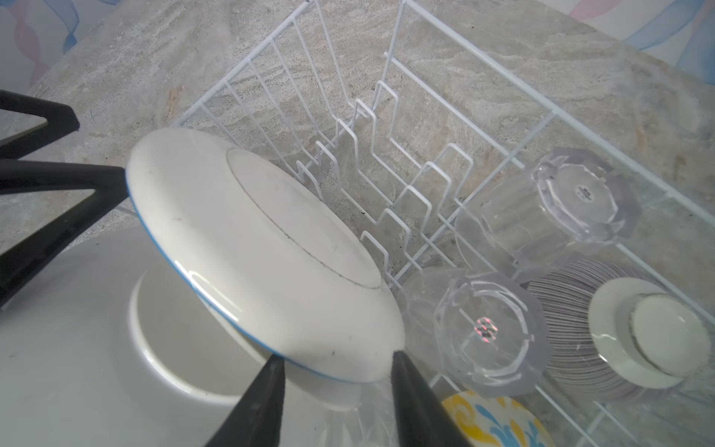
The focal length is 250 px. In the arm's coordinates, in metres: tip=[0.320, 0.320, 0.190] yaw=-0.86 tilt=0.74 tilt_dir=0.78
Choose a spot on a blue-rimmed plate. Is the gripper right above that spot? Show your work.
Blue-rimmed plate: at (248, 248)
Where the gripper would land: (335, 367)
Offset right in the picture ≈ -0.032 m
Offset up in the picture ≈ 0.041 m
Picture right, in the arm's axes = (cos(yaw), sin(yaw)) = (cos(-0.86), sin(-0.86)) = (0.652, -0.758)
Picture up, in the arm's axes = (-sin(yaw), cos(yaw)) = (0.758, 0.652)
Move = offset right × picture right + offset up × picture up = -0.032 × (0.652, -0.758) + 0.041 × (0.758, 0.652) = (0.010, 0.051) m
Target = tip + move = (0.320, 0.320) + (0.010, 0.051) = (0.330, 0.371) m
Length of the move = √(0.010² + 0.051²) = 0.052 m
Lined up (within 0.02 m)? 0.052 ≥ 0.02, so no
